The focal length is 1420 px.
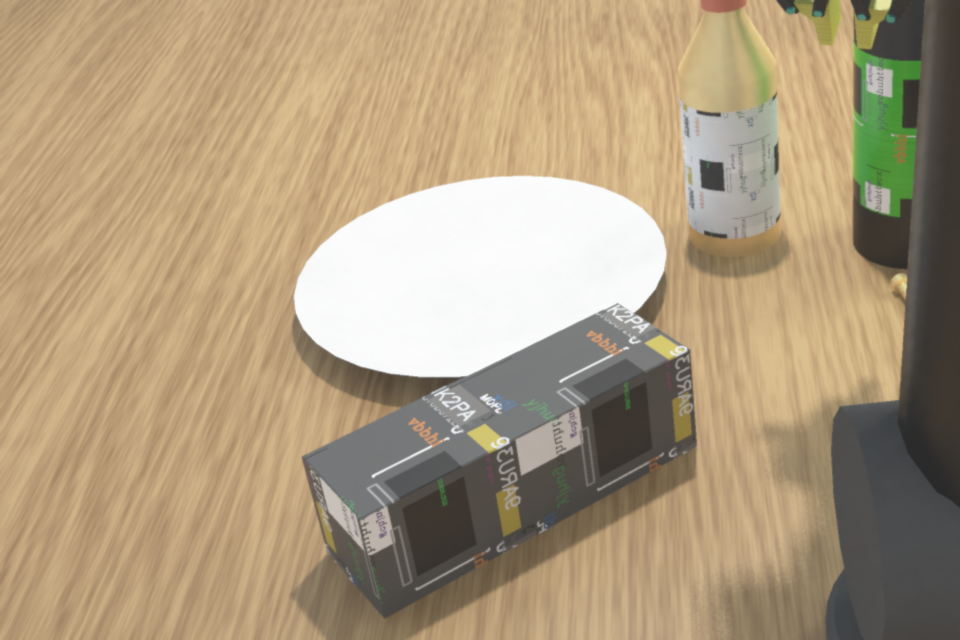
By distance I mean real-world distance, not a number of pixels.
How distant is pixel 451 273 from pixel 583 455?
0.28 metres

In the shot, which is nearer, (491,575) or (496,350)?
(491,575)

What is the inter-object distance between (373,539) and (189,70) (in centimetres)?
83.2

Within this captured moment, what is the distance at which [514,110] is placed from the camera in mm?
1238

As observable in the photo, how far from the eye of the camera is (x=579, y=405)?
755 millimetres

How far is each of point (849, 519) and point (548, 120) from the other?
651 millimetres

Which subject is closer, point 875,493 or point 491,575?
point 875,493

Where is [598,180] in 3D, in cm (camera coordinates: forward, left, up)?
(110.9, -9.3, 10.9)

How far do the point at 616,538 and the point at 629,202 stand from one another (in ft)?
1.10

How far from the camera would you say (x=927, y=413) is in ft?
1.78

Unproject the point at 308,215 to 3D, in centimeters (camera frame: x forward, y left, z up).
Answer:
(112.9, 13.7, 8.3)

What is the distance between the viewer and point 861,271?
0.95m

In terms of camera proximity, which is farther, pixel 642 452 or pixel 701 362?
pixel 701 362

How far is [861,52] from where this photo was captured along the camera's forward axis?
34.91 inches

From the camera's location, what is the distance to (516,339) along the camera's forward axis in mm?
934

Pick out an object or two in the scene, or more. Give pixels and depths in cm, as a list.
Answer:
- bottle (730, 134): 93.6 cm
- box (501, 455): 73.8 cm

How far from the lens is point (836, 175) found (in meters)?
1.06

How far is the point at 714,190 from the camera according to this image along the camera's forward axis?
3.161 ft
